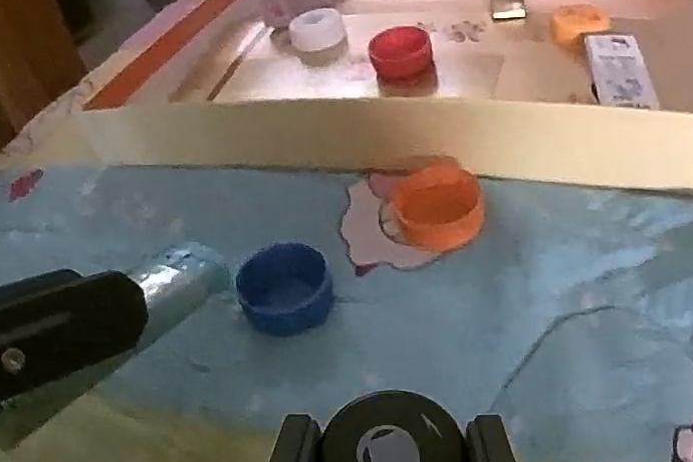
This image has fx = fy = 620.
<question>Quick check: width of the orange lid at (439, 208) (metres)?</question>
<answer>0.030 metres</answer>
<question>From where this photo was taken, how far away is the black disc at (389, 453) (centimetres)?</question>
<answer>11.4 centimetres</answer>
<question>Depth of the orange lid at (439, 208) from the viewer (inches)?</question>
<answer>8.1 inches</answer>
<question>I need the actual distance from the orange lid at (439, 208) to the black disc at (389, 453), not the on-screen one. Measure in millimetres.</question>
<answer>108 millimetres</answer>
